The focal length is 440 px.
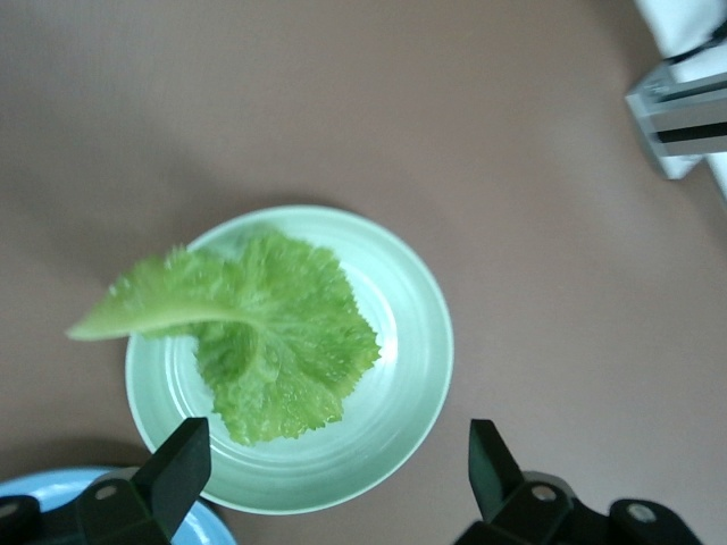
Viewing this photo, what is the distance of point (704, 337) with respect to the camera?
1.268ft

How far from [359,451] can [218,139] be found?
22.3 centimetres

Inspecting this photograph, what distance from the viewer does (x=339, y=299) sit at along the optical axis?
28.1 cm

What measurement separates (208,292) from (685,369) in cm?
40.4

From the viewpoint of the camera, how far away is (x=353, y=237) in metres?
0.27

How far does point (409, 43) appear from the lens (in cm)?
27.6

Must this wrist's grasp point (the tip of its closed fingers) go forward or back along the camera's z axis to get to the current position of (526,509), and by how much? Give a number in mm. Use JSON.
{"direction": "back", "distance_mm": 66}

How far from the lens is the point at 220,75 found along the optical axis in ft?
0.83

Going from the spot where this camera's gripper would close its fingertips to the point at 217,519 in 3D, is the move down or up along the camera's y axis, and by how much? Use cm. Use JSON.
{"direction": "down", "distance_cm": 9.3}

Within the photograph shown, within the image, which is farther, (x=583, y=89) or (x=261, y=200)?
(x=583, y=89)

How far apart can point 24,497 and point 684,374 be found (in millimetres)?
462

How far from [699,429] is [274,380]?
1.307 ft

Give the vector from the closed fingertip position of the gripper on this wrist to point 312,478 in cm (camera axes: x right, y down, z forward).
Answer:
(-2.6, 7.4, 13.2)

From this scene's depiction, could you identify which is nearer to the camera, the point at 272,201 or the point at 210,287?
the point at 210,287

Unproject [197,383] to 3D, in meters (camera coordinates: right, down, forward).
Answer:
(-0.104, 0.065, 0.269)

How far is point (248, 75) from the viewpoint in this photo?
0.26 metres

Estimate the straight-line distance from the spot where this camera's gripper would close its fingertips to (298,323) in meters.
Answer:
0.12

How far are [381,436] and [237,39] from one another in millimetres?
267

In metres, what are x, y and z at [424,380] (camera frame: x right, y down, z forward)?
(0.039, 0.071, 0.301)

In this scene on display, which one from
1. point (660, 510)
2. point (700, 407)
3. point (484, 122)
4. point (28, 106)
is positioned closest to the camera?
point (660, 510)

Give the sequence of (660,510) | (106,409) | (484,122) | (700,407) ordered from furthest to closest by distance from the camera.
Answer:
(700,407), (484,122), (106,409), (660,510)

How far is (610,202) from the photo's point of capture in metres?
0.34

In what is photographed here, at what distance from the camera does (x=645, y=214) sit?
34.6 cm

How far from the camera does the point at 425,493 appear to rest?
34.0 centimetres

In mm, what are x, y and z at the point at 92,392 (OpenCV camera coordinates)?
(-168, 70, 267)

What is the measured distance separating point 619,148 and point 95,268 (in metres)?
0.37

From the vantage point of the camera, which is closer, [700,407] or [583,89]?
[583,89]
